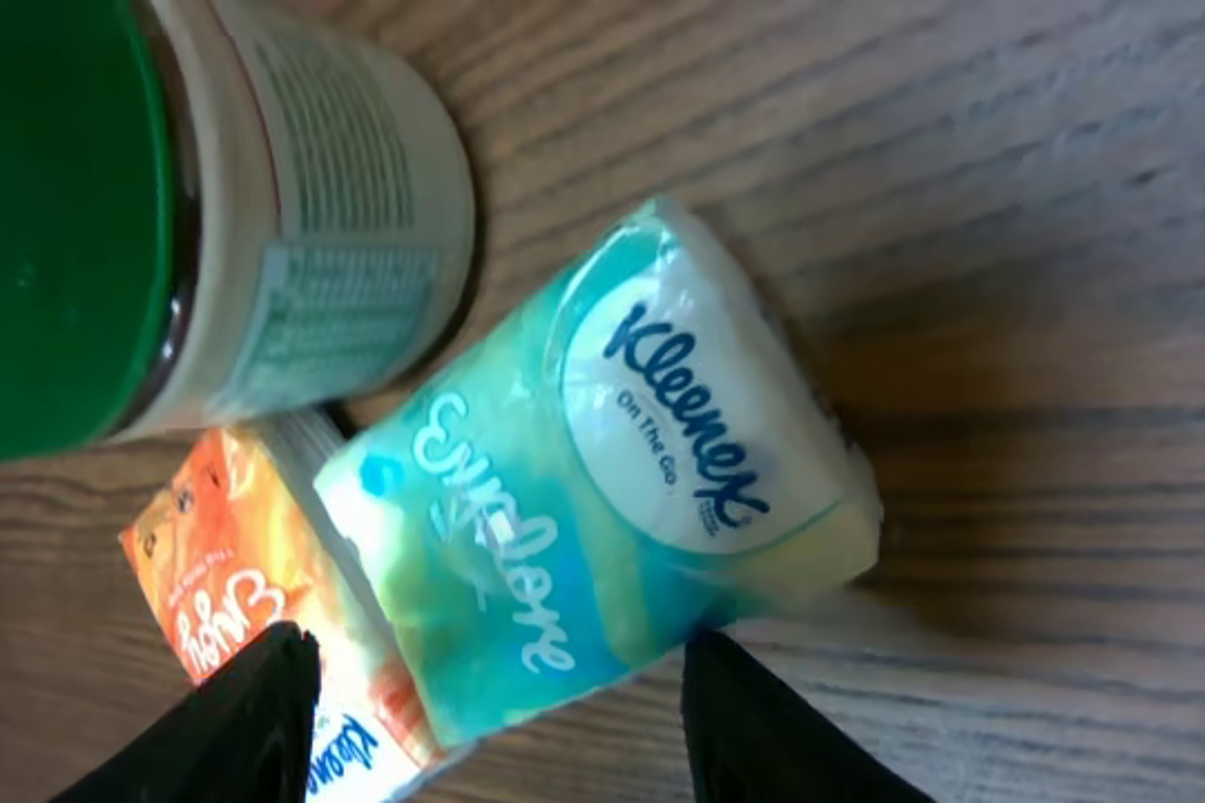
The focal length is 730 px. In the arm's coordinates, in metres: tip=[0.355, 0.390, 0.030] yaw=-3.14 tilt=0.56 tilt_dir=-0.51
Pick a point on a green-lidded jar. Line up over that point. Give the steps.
Green-lidded jar: at (12, 224)
Spot straight below the gripper: (538, 641)
Error right in the picture ≈ -0.028 m
Error up in the picture ≈ 0.055 m
Picture right, in the arm's axes = (cos(yaw), sin(yaw)) = (cos(-3.14), sin(-3.14)) = (-1.000, -0.002)
Picture up, in the arm's axes = (-sin(yaw), cos(yaw)) = (0.002, -1.000)
Move = error right * picture right + error up * picture up = -0.028 * (-1.000, -0.002) + 0.055 * (0.002, -1.000) = (0.028, -0.055) m
Goal = tip + move = (0.355, 0.390) + (0.028, -0.055) = (0.383, 0.335) m
Length of the move = sqrt(0.028^2 + (-0.055)^2) = 0.062 m
Lined up already (within 0.02 m)? 0.062 >= 0.02, so no
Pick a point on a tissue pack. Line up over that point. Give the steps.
Tissue pack: at (590, 478)
Spot straight below the gripper: (538, 641)
Error right in the picture ≈ 0.007 m
Error up in the picture ≈ 0.025 m
Picture right, in the arm's axes = (cos(yaw), sin(yaw)) = (cos(-3.14), sin(-3.14)) = (-1.000, -0.002)
Picture up, in the arm's axes = (-sin(yaw), cos(yaw)) = (0.002, -1.000)
Move = error right * picture right + error up * picture up = 0.007 * (-1.000, -0.002) + 0.025 * (0.002, -1.000) = (-0.007, -0.025) m
Goal = tip + move = (0.355, 0.390) + (-0.007, -0.025) = (0.348, 0.365) m
Length of the move = sqrt((-0.007)^2 + (-0.025)^2) = 0.026 m
Lined up already (within 0.02 m)? 0.026 >= 0.02, so no
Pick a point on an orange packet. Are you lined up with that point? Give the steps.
Orange packet: at (222, 589)
Spot straight below the gripper: (538, 641)
Error right in the picture ≈ -0.064 m
Error up in the picture ≈ -0.006 m, after correcting for the viewing angle (in raw pixels, the point is above the landing spot)
Picture right, in the arm's axes = (cos(yaw), sin(yaw)) = (cos(-3.14), sin(-3.14)) = (-1.000, -0.002)
Picture up, in the arm's axes = (-sin(yaw), cos(yaw)) = (0.002, -1.000)
Move = error right * picture right + error up * picture up = -0.064 * (-1.000, -0.002) + (-0.006) * (0.002, -1.000) = (0.064, 0.006) m
Goal = tip + move = (0.355, 0.390) + (0.064, 0.006) = (0.419, 0.396) m
Length of the move = sqrt(0.064^2 + 0.006^2) = 0.064 m
Lined up (within 0.02 m)? 0.064 >= 0.02, so no
